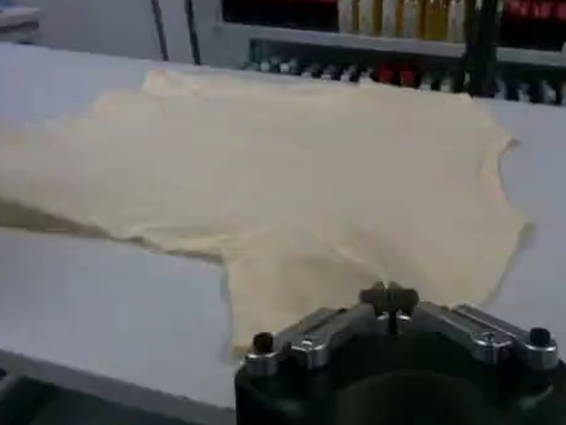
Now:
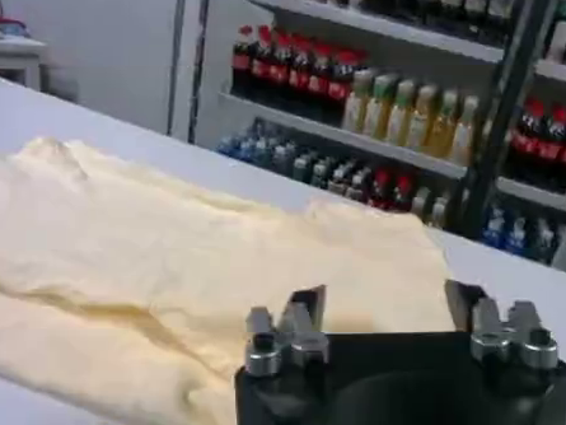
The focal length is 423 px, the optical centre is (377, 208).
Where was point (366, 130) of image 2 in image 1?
[362, 28]
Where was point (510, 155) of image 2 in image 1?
[505, 23]
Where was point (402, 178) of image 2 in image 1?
[404, 70]
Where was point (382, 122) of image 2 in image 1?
[376, 17]
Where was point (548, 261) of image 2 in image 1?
hidden
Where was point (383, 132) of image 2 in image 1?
[379, 27]
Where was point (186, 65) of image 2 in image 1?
[166, 3]
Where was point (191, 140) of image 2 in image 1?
hidden
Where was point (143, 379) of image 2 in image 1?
[279, 210]
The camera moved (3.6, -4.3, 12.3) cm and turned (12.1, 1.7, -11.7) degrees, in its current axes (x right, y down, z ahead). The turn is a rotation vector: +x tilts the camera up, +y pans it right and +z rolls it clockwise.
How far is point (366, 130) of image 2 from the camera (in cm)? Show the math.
Same point in image 1: (362, 28)
Lens distortion: small
Without the rotation = (362, 28) rotated by (-12.1, -1.7, 11.7) degrees = (377, 125)
Disparity in x = 377 - 366 = 11 px
Pixels from centre = 377 - 377 = 0 px
Depth = (focal length * move right - pixels from centre * move ahead) / disparity = (423 * 3.6 - 0 * 12.3) / 11 = (1522.8 - 0) / 11 = 1522.8 / 11 = 138.4 cm
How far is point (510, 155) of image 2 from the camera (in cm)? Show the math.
Same point in image 1: (505, 23)
Lens distortion: small
Without the rotation = (505, 23) rotated by (-12.1, -1.7, 11.7) degrees = (508, 148)
Disparity in y = 148 - 155 = -7 px, too small to triangulate
Depth by eye: about 128.2 cm
